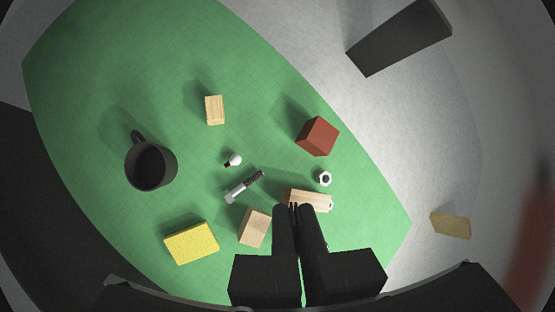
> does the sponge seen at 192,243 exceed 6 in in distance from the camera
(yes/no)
Yes.
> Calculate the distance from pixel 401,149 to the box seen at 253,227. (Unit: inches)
72.2
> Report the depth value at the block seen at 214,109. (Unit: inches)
13.0
